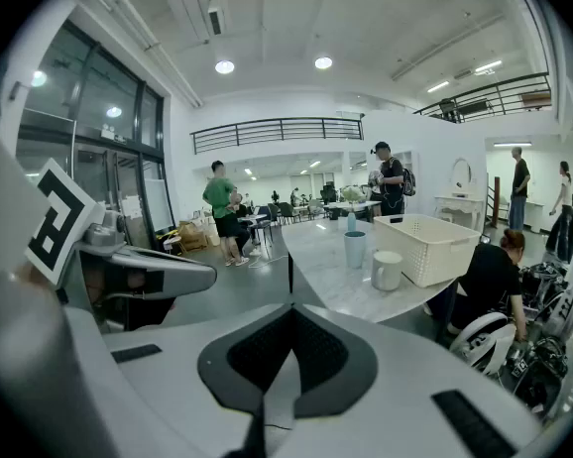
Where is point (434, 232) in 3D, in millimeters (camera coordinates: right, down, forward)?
(607, 12, 455)

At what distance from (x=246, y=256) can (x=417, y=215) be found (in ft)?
8.890

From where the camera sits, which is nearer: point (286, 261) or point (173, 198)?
point (286, 261)

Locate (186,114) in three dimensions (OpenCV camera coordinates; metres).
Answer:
(-3.291, -3.717, 3.739)

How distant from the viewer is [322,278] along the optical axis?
1.587 feet

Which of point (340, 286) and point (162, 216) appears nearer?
point (340, 286)

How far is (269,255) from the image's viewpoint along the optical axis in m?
2.726

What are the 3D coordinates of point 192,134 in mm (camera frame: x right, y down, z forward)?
(-3159, -3152, 4139)

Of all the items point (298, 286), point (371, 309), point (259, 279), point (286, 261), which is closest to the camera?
point (371, 309)

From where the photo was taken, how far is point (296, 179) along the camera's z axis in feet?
19.012

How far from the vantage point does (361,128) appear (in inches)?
170.04

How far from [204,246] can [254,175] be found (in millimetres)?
3366

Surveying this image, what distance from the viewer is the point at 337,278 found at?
467 mm

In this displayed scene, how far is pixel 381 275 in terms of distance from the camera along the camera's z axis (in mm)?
347

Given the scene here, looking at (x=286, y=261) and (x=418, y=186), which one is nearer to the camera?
(x=286, y=261)

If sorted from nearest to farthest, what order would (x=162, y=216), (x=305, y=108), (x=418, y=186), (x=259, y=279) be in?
(x=259, y=279), (x=418, y=186), (x=162, y=216), (x=305, y=108)

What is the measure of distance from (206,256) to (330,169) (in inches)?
202.51

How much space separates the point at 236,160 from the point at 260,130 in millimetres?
1232

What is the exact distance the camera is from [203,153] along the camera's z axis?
4.380 m

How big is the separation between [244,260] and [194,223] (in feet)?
6.822

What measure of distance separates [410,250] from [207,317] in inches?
70.43

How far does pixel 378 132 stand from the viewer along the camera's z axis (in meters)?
3.599

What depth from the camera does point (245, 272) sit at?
220.1cm
